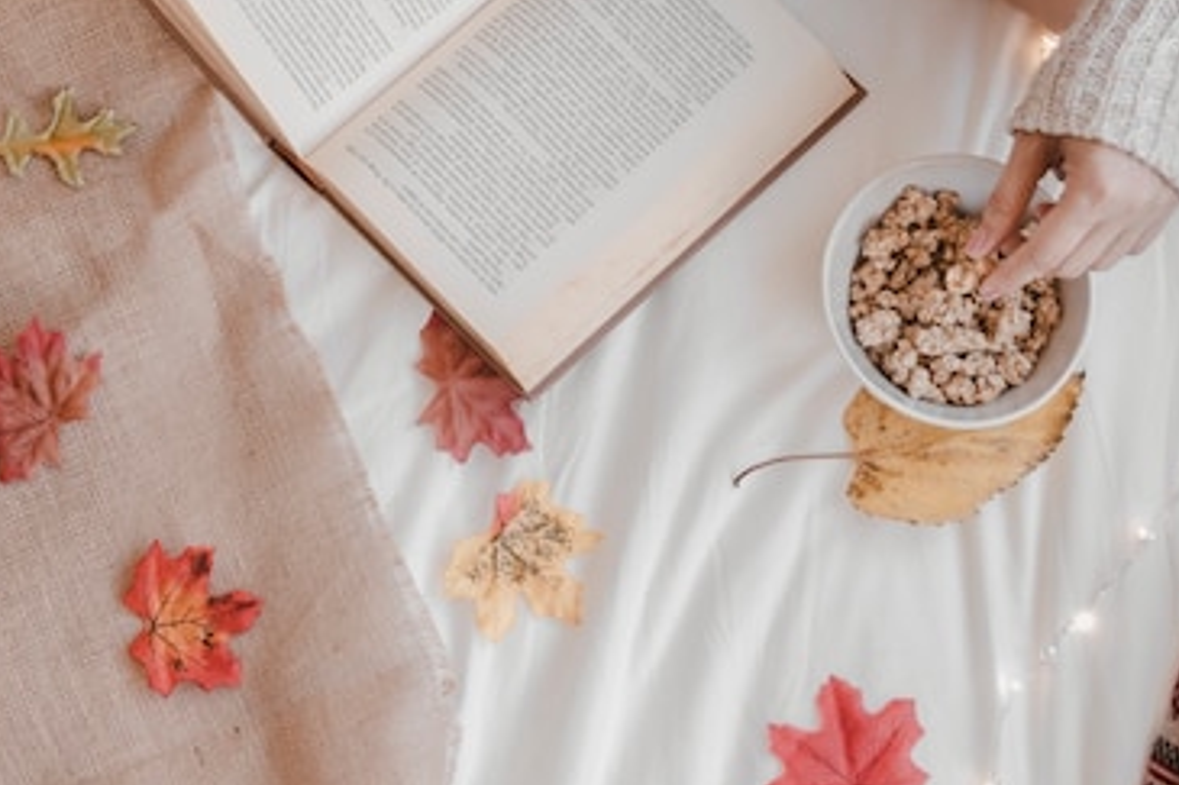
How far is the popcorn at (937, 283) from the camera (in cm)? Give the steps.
Edge pixels: (864, 227), (1031, 378)
True span ≈ 13.3 cm
Span in the image = √((1031 − 864)² + (378 − 227)²) = 225 px
Focal length ≈ 1790 px
Depth = focal length × true span ÷ span in the image = 1790 × 13.3 ÷ 225 = 105.8 cm
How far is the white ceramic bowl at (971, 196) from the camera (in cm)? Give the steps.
Edge pixels: (956, 154), (956, 429)
True span ≈ 16.3 cm
Span in the image = 429 − 154 = 275 px
Depth = focal length × true span ÷ span in the image = 1790 × 16.3 ÷ 275 = 106.1 cm
